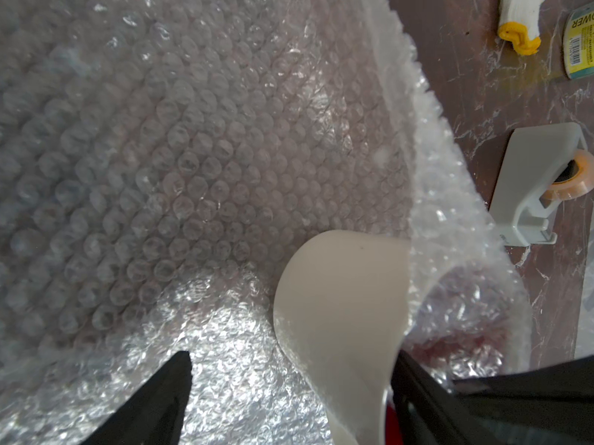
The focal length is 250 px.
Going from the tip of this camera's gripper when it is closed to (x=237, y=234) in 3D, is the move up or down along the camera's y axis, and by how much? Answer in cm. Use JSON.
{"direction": "up", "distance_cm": 4.4}

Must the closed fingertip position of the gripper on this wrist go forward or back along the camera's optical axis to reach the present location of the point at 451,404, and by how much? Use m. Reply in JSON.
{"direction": "back", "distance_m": 0.027}

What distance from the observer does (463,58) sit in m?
0.227

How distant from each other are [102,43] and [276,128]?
81 mm

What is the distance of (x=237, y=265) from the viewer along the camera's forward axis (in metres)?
0.135

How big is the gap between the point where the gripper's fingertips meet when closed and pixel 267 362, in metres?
0.061

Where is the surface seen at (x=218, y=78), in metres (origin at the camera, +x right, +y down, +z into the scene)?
(-0.039, -0.066, 0.121)

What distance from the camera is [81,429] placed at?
4.07 inches

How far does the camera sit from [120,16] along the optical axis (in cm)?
9.9

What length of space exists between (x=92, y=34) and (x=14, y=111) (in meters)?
0.040

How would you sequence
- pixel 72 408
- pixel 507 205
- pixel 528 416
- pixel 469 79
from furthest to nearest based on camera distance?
pixel 507 205 > pixel 469 79 > pixel 72 408 > pixel 528 416

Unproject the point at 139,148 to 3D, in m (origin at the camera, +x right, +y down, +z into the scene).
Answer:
(-0.069, -0.030, 0.106)

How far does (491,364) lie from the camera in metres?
0.113

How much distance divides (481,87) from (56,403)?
36.7cm

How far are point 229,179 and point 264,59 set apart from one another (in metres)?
0.063

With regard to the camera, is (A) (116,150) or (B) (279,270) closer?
(A) (116,150)

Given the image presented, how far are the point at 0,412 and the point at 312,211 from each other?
156mm

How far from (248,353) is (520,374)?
119mm

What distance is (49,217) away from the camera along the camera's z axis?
0.093 m

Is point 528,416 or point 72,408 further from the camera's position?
point 72,408

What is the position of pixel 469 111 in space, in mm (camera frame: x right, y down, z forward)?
(161, -97, 238)

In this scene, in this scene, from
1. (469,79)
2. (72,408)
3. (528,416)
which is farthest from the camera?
(469,79)

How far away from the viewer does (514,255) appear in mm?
316

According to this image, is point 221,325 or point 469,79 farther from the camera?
point 469,79

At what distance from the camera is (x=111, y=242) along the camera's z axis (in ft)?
0.341

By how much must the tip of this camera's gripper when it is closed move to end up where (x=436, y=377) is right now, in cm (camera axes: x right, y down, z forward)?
(6.0, 1.0, 1.0)

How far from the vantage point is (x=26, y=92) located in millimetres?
87
